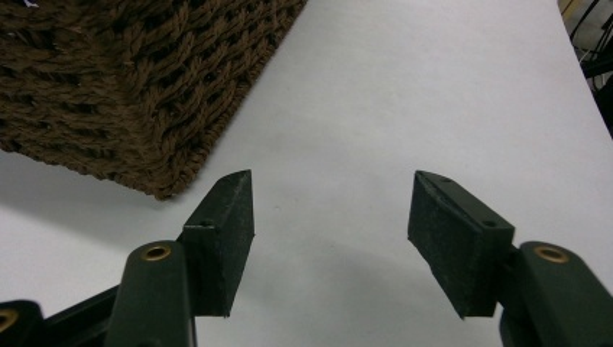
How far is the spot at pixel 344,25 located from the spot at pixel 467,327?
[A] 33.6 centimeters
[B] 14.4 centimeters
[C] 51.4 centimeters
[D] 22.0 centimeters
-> [D]
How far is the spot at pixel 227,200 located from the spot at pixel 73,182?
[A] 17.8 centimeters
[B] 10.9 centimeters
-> [B]
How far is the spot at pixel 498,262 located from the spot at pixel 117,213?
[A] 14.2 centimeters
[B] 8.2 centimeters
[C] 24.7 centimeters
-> [A]
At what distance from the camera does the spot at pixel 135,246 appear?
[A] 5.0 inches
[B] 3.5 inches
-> [A]
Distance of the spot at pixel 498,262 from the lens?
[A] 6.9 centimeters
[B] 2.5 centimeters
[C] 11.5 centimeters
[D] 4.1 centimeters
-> [A]
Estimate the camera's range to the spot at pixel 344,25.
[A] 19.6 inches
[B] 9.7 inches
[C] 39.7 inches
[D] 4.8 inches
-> [B]
